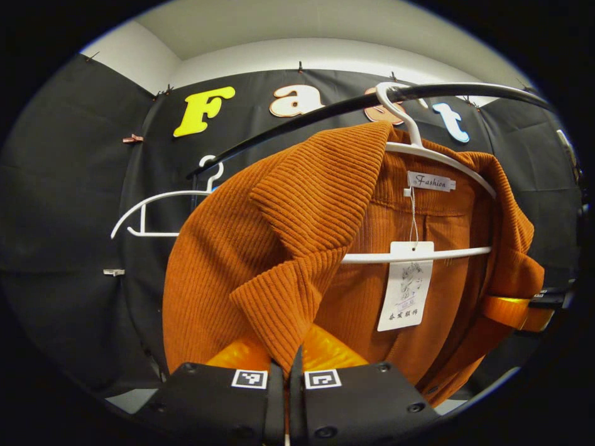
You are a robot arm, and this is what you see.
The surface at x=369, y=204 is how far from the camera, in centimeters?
14.0 centimeters.
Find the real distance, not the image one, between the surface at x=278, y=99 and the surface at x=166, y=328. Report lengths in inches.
35.7 inches.
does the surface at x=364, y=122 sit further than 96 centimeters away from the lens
No.
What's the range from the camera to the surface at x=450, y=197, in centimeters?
14.4 centimeters.
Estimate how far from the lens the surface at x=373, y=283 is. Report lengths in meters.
0.142 meters.
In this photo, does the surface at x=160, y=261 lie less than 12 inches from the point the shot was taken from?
No.
